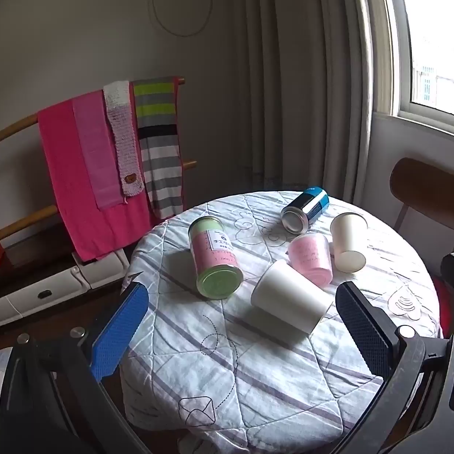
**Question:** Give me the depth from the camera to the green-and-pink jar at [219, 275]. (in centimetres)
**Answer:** 29.3 centimetres

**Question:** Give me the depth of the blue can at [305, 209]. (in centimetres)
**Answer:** 41.5 centimetres

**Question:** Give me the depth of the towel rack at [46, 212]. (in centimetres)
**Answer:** 78.5 centimetres

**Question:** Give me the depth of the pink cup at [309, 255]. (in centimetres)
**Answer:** 30.9 centimetres

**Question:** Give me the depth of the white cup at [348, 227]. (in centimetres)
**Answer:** 34.8 centimetres

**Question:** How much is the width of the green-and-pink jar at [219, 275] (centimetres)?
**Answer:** 5.8 centimetres

